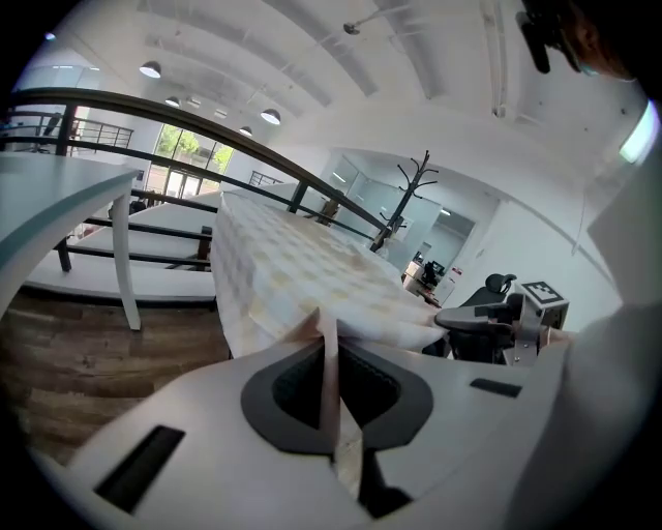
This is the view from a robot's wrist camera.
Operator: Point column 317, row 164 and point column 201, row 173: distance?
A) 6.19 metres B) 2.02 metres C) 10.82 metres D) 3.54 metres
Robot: D)
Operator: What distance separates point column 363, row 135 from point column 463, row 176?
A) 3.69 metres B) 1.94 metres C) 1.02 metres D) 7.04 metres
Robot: B)
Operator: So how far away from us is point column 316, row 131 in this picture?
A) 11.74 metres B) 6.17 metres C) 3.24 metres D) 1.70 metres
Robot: C)
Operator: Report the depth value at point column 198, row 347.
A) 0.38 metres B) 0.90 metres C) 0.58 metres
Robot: C)
